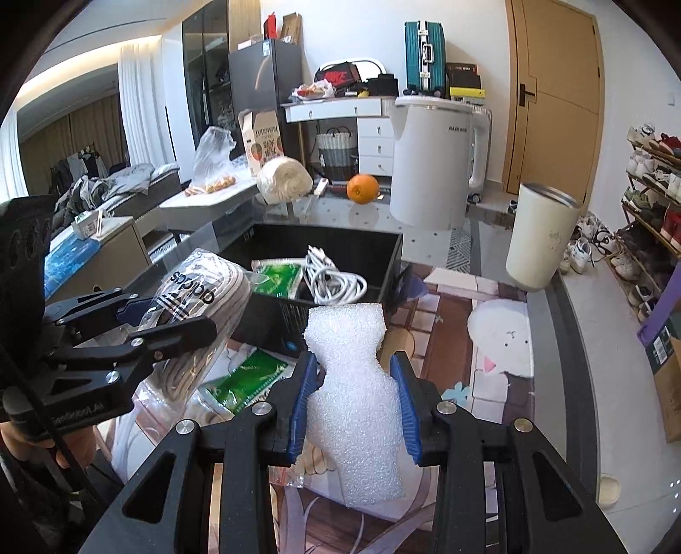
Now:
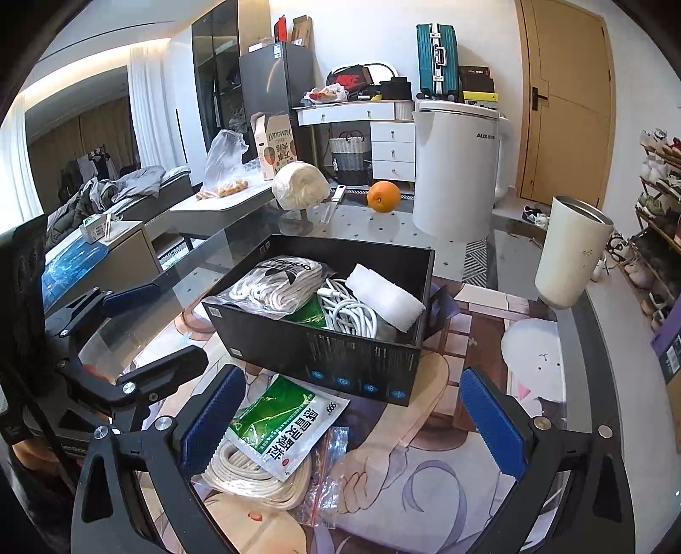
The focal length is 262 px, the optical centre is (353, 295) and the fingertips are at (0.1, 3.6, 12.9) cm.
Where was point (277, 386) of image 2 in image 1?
[255, 358]
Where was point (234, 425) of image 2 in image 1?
[214, 391]
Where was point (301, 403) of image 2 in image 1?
[275, 371]
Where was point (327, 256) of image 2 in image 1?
[304, 241]
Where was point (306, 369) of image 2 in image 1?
[281, 341]
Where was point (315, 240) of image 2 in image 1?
[293, 228]
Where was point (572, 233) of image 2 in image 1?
[539, 216]
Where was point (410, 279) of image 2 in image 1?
[379, 261]
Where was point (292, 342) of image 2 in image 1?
[267, 315]
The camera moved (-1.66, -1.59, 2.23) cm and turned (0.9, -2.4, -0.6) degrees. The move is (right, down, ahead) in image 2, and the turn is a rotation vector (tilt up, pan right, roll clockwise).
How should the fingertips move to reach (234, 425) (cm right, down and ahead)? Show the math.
Same point in image 1: (214, 391)
Lens distortion: too large to triangulate
Depth by eye ≈ 16.0 cm
Right of the camera ≈ -8.7 cm
Down from the camera ≈ 9.5 cm
Offset = (right, down, depth) - fingertips = (-8.7, 9.5, 16.0) - (0.1, 3.6, 12.9) = (-8.8, 5.9, 3.1) cm
Is that point where the fingertips would close? no
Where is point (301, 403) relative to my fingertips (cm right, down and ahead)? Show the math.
Same point in image 1: (275, 371)
Lens distortion: too large to triangulate
Depth by eye ≈ 18.7 cm
Right of the camera ≈ -4.0 cm
Down from the camera ≈ 8.3 cm
Offset = (right, down, depth) - fingertips = (-4.0, 8.3, 18.7) - (0.1, 3.6, 12.9) = (-4.1, 4.7, 5.8) cm
Is that point where the fingertips would close? no
